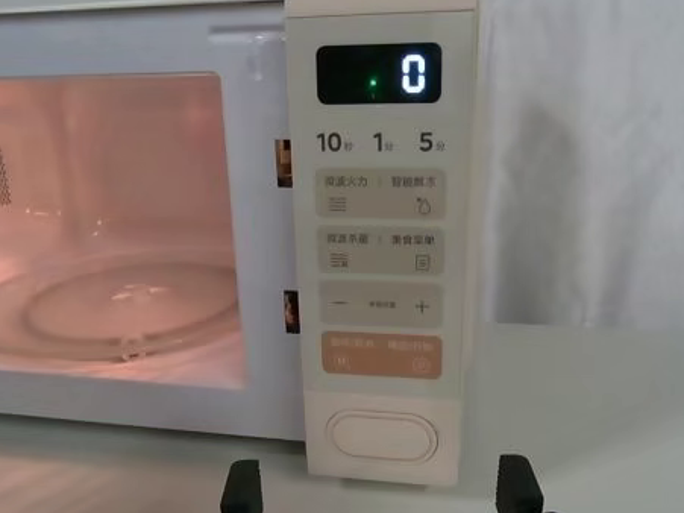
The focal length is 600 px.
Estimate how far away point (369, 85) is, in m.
0.253
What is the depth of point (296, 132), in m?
0.265
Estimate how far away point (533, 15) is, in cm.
56.4
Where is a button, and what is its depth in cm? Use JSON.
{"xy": [381, 437], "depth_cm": 30.7}
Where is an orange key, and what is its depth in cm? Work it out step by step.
Pixel: (384, 355)
Edges: (322, 352), (442, 357)
Apparent size = √((442 - 322)² + (357 - 352)²) = 120 px
True size ≈ 5.8 cm
Depth = focal length × true size / apparent size = 600 × 5.8 / 120 = 29.0 cm
